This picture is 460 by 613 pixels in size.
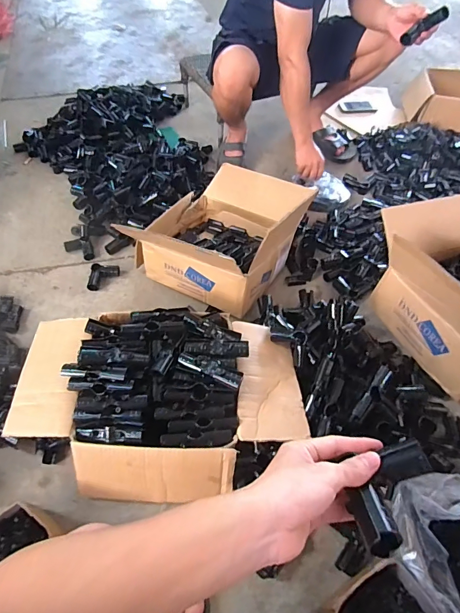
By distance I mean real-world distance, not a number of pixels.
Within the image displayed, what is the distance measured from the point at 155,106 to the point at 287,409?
1.435 metres

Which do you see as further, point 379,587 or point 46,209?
point 46,209

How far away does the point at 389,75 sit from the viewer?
6.668 feet

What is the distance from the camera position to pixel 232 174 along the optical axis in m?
1.158

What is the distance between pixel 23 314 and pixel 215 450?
64.8cm

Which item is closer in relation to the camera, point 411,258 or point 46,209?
point 411,258

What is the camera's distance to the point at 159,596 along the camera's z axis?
280mm

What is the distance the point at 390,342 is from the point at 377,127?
3.632 feet

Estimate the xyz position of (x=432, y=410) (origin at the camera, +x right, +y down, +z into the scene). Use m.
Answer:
(0.444, 0.231, 0.920)

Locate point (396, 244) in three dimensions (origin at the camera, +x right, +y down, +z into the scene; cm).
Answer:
(35.7, -14.1, 88.6)

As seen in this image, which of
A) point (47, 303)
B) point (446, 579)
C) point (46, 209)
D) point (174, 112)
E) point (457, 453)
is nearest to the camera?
point (446, 579)

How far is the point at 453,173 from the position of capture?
1501 millimetres

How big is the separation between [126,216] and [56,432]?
2.318 feet

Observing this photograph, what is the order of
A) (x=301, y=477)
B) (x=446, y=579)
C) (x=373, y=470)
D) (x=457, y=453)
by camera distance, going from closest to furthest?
(x=301, y=477)
(x=373, y=470)
(x=446, y=579)
(x=457, y=453)

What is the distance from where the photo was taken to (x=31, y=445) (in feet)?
2.549

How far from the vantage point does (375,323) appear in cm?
109.8

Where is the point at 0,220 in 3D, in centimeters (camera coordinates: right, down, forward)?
(-78.0, -29.2, 119.4)

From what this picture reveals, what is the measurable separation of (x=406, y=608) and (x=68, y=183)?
1448mm

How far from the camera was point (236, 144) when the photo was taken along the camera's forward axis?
147.9 cm

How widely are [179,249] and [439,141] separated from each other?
1.214 m

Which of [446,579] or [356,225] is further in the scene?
[356,225]

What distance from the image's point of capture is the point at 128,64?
1980mm

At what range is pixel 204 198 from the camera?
3.843 feet
